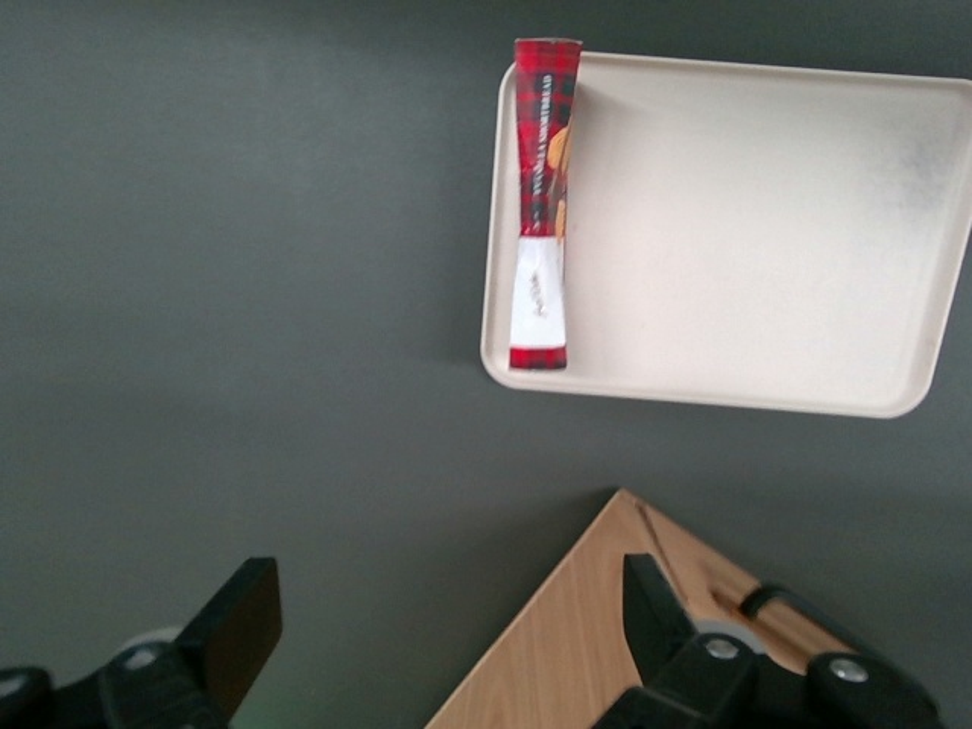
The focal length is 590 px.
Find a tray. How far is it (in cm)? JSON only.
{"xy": [744, 228], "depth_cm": 47.5}
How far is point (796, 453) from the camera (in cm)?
51.6
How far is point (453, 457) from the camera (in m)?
0.53
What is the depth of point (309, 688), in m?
0.59
